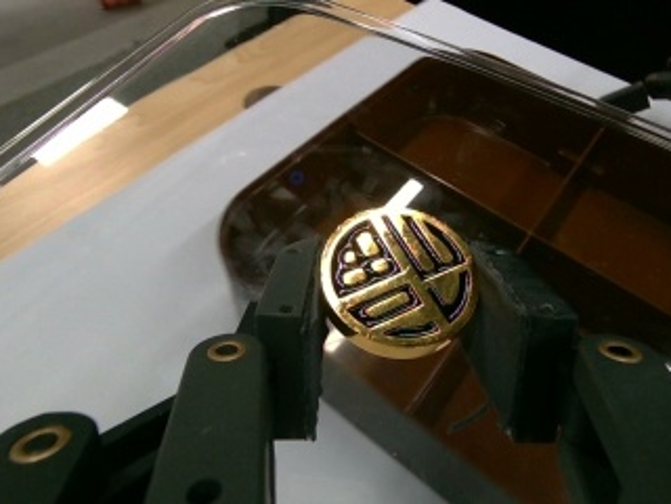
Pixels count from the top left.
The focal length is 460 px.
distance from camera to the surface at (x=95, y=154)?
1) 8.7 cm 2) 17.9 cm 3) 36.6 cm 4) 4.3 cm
3)
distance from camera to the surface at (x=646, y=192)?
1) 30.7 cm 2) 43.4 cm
1)
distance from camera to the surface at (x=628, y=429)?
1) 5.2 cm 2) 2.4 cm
1)
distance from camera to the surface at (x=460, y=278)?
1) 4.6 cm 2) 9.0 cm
2)
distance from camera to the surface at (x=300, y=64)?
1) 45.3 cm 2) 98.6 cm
1)
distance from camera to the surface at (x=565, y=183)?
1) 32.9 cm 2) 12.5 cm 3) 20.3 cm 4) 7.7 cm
1)
